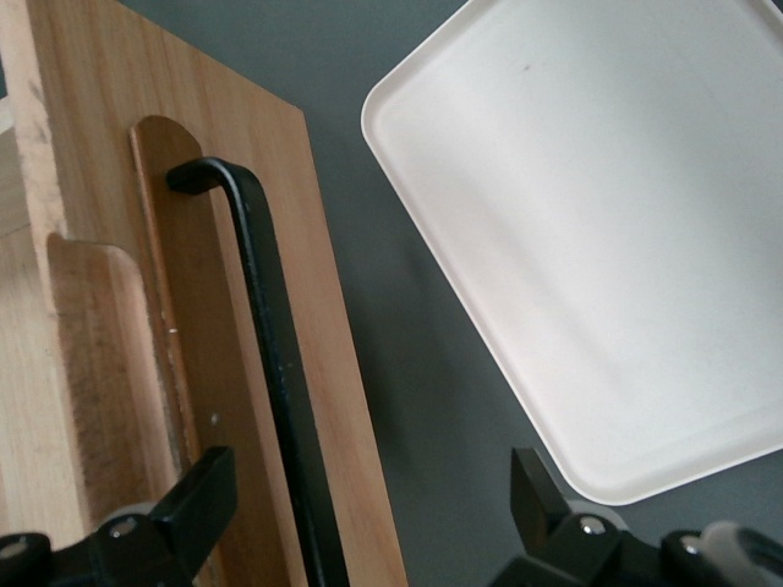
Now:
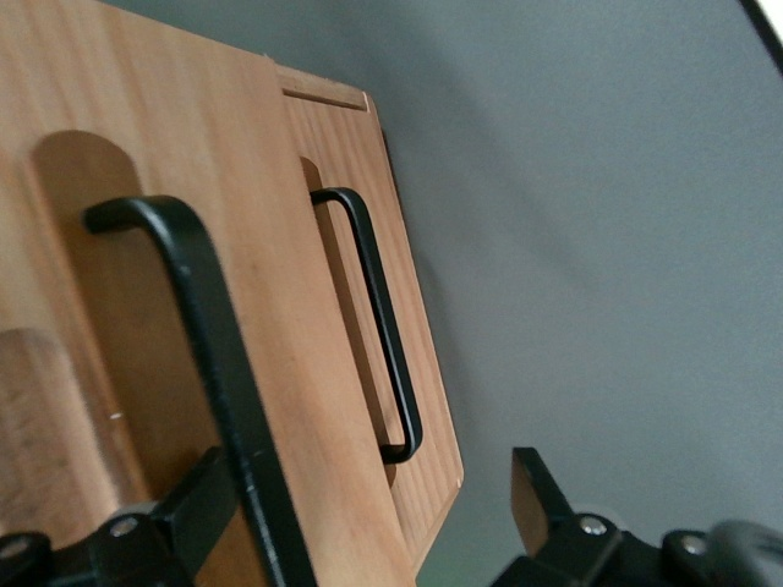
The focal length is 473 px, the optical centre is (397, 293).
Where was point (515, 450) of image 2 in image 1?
on the gripper
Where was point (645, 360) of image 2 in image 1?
hidden
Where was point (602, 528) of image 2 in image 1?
on the gripper
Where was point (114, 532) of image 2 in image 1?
on the gripper
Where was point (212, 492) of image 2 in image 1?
on the gripper
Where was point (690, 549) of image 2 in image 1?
on the gripper
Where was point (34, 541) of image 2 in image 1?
on the gripper
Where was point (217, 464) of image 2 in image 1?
on the gripper
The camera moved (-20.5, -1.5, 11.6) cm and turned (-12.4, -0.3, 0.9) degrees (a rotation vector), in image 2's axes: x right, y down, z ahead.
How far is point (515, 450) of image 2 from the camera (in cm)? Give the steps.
In image 1: it moves with the camera, so can't triangulate
Depth by eye ≈ 13.5 cm
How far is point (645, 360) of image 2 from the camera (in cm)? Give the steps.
In image 1: hidden, so can't triangulate
Depth by eye ≈ 33.8 cm
